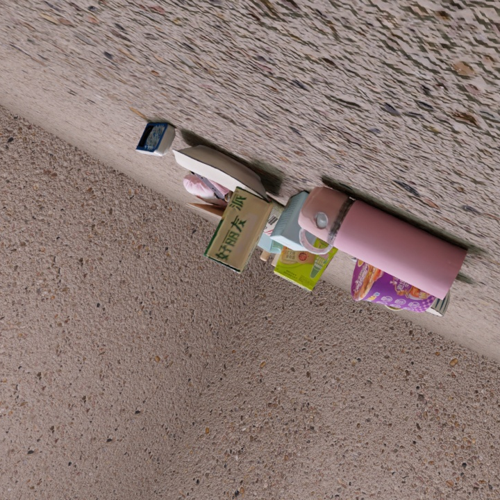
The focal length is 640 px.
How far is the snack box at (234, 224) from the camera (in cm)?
102.1
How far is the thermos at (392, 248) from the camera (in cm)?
76.9
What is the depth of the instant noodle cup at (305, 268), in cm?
118.2
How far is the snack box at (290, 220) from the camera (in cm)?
98.9
